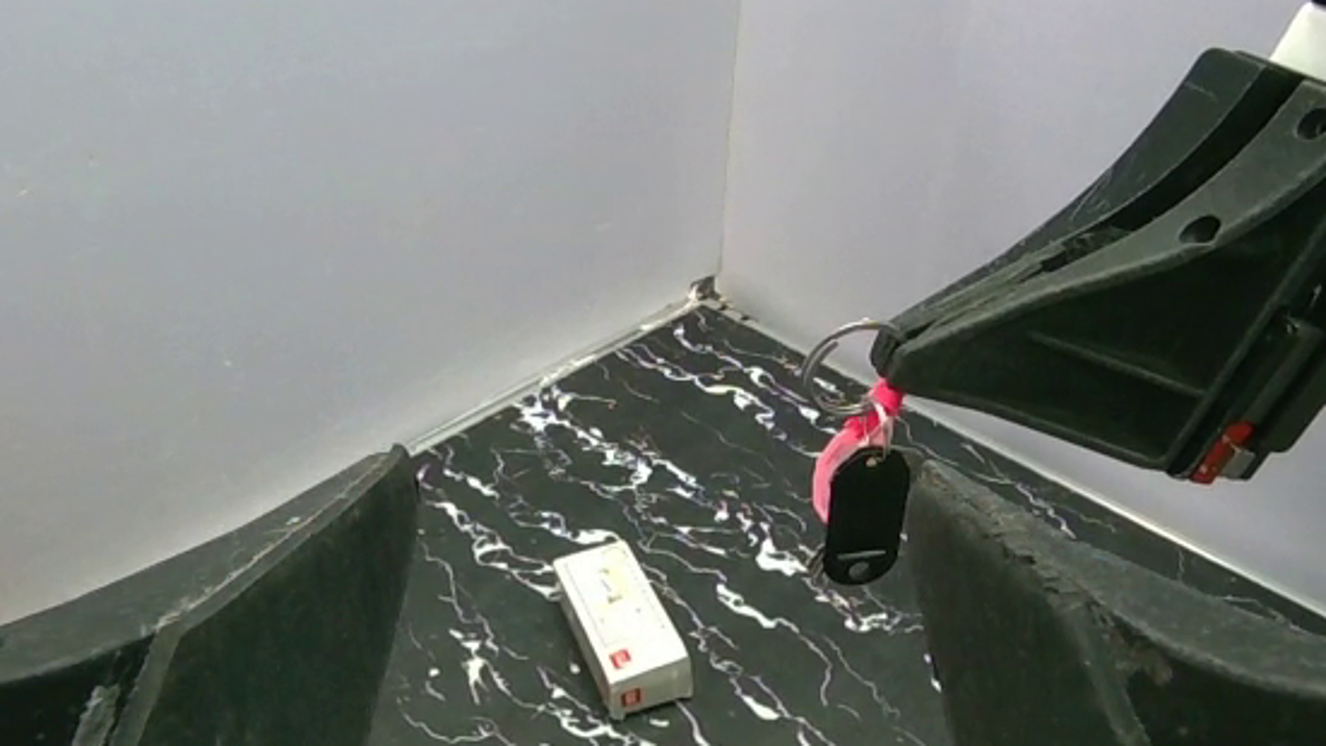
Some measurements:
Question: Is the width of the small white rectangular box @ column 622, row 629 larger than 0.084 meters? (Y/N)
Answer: N

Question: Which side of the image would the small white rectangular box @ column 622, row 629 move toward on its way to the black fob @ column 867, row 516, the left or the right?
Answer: right

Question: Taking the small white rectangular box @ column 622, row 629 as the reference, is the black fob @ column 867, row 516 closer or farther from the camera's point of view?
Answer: closer

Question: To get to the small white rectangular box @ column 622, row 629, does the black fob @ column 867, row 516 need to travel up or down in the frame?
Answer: down

